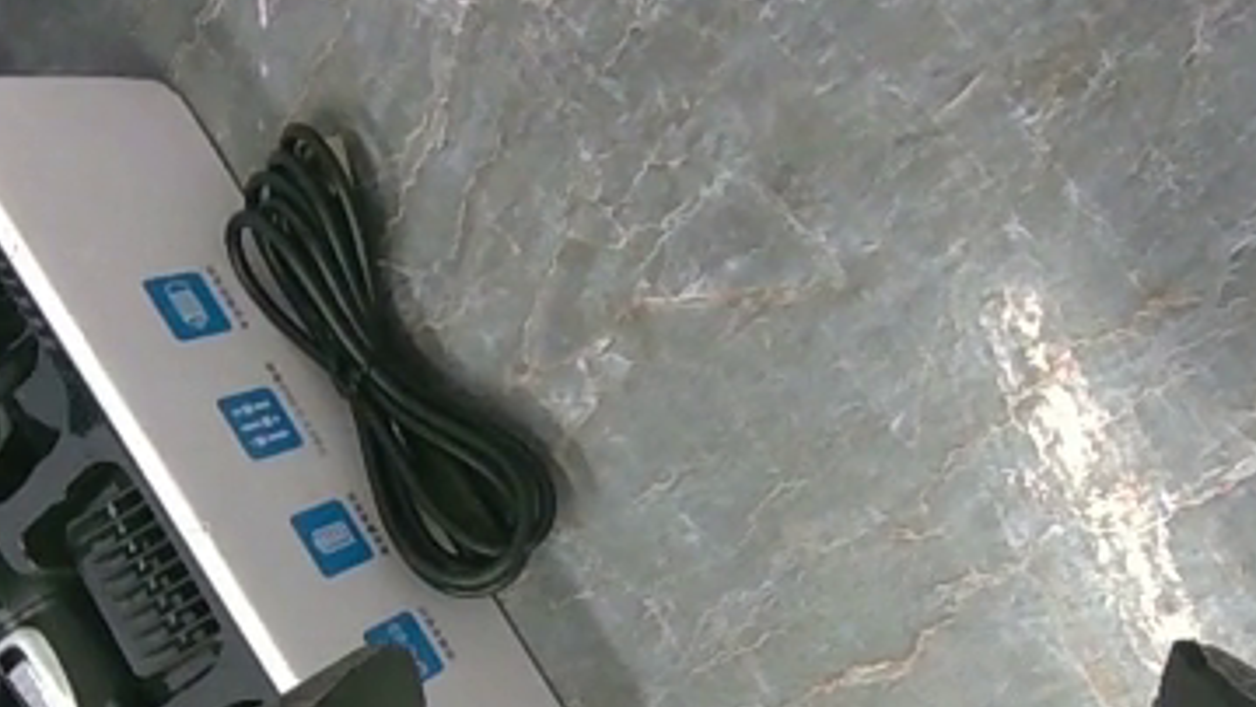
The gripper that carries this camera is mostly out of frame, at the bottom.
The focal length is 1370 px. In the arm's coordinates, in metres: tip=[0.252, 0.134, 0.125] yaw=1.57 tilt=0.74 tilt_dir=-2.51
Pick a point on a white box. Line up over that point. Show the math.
White box: at (99, 187)
Where the gripper would land: (1093, 439)
Gap right in the image ≈ -0.207 m
Gap up in the image ≈ 0.042 m
Image right, in the arm's axes = (cos(yaw), sin(yaw)) = (cos(1.57), sin(1.57)) = (0.001, 1.000)
Image up, in the arm's axes = (-sin(yaw), cos(yaw)) = (-1.000, 0.001)
Move = gap right * image right + gap up * image up = -0.207 * (0.001, 1.000) + 0.042 * (-1.000, 0.001) = (-0.042, -0.207) m
New position = tip + move = (0.252, 0.134) + (-0.042, -0.207) = (0.210, -0.073) m
Distance to move = sqrt((-0.042)^2 + (-0.207)^2) = 0.211 m
Lined up before the move (within 0.02 m)? 0.211 >= 0.02, so no
